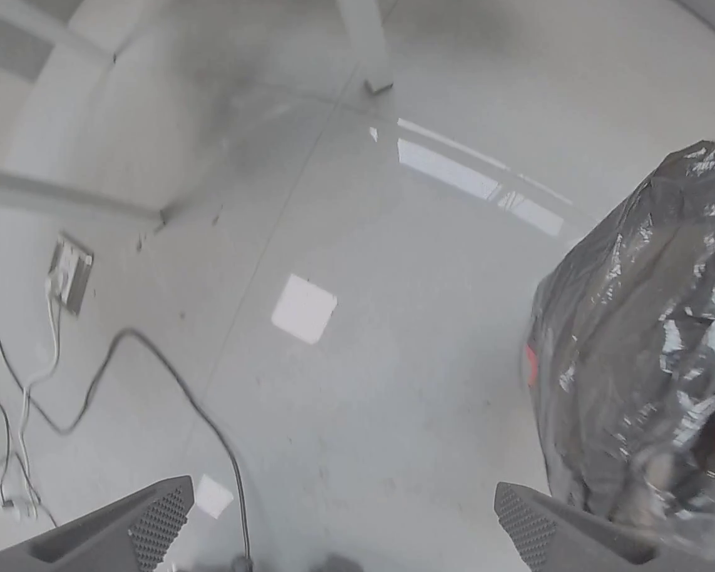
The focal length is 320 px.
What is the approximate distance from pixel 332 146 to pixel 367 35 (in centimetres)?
12.6

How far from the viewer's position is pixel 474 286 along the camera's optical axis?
0.328m

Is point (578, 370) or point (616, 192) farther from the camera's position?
point (616, 192)

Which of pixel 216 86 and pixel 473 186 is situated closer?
pixel 473 186

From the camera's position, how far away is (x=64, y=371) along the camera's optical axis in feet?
1.409

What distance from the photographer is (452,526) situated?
12.74 inches

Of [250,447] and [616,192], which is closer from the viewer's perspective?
[616,192]

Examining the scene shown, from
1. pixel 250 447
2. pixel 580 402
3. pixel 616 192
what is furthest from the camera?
pixel 250 447

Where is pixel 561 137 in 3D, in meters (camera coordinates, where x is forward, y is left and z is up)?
(0.314, -0.226, 0.168)

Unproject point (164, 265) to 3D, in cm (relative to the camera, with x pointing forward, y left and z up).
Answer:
(39.1, 25.6, 3.3)

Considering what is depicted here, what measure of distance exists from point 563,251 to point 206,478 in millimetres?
534

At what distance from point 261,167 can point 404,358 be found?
0.276 meters

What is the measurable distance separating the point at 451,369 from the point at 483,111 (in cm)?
28.5

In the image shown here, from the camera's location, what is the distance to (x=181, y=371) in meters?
0.384

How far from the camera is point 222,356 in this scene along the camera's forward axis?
1.225ft

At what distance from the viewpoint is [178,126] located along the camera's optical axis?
394 millimetres

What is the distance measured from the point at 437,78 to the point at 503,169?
129 millimetres

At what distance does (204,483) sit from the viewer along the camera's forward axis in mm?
379

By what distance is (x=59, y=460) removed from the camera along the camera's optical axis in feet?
1.439

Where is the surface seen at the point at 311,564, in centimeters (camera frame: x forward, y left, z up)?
(35.1, 6.0, -38.9)

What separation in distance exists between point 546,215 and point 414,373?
22.0 centimetres

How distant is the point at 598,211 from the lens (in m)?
0.307

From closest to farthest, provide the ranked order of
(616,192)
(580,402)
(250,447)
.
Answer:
1. (580,402)
2. (616,192)
3. (250,447)
